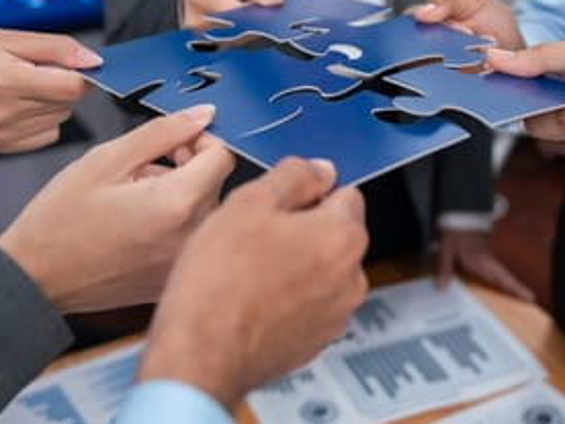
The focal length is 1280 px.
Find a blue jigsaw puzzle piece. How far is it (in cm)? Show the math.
Location: (349, 136)
Endpoints: (230, 144), (467, 136)
Apparent size = sqrt((467 - 230)**2 + (144 - 136)**2) = 237 px
True size ~ 14.5 cm
Distance from the camera = focal length * true size / apparent size = 1280 * 14.5 / 237 = 78.3 cm
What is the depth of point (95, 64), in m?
0.874
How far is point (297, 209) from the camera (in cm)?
73.7
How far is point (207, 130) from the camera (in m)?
0.794
